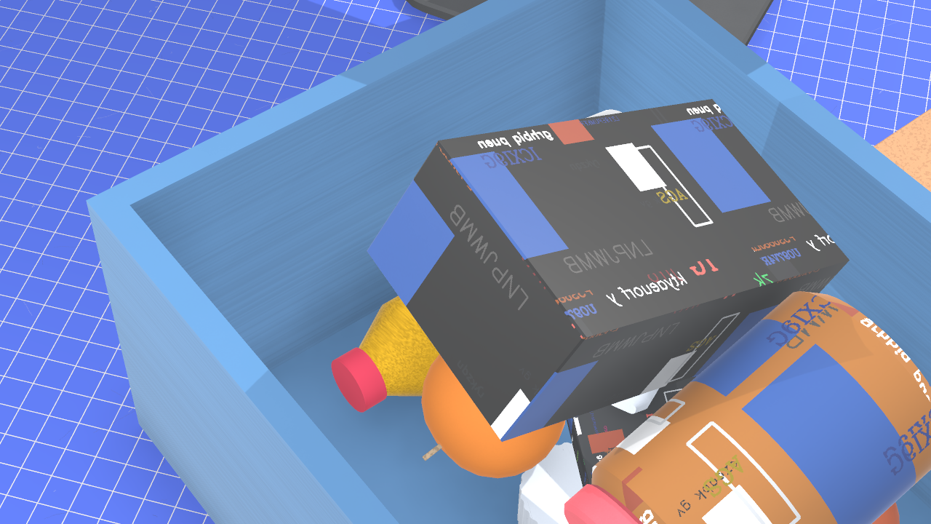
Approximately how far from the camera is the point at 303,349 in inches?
34.66

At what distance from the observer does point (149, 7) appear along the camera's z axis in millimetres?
1062

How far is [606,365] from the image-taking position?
0.63 m

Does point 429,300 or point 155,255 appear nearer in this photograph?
point 429,300

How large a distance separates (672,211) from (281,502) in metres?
0.20

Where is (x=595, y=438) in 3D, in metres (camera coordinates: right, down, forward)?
(0.056, 0.077, 0.724)

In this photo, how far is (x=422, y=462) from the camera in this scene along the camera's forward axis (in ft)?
2.75

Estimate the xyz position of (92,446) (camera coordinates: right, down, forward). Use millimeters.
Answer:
(-190, 94, 846)

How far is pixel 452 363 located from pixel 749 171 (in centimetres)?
16.9

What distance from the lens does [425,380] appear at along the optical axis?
788 millimetres

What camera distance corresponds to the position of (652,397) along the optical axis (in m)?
0.73

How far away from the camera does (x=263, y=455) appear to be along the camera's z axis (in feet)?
2.23

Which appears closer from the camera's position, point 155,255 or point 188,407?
point 155,255

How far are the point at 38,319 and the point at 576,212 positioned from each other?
0.38 meters

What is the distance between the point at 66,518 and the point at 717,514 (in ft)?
1.17

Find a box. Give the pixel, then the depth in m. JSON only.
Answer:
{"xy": [596, 257], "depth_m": 0.622}

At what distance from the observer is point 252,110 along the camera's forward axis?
100.3cm
